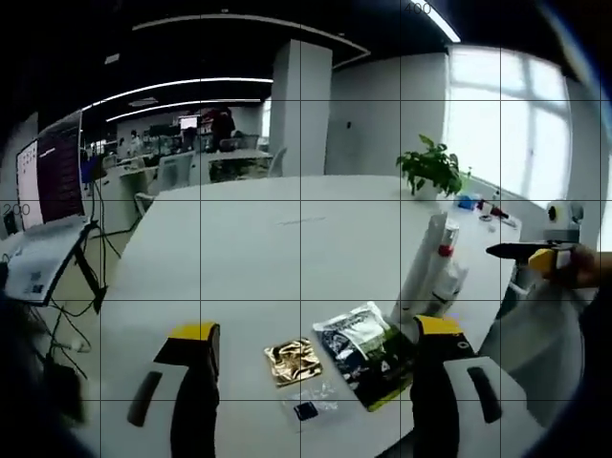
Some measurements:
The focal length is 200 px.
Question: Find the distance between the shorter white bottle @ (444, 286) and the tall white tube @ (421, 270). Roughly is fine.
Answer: 42 mm

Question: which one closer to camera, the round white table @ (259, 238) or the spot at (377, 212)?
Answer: The round white table @ (259, 238)

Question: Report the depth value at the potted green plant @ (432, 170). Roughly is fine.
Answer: 860 mm

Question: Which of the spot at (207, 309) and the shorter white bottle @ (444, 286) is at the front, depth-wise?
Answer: The shorter white bottle @ (444, 286)

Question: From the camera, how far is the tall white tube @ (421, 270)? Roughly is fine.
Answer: 242 mm

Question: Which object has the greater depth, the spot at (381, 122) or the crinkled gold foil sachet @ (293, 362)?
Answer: The spot at (381, 122)

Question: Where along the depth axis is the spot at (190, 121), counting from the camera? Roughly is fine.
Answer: 3765 mm

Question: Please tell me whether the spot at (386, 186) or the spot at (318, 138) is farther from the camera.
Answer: The spot at (318, 138)

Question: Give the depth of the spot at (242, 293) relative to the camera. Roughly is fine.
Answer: 333 mm

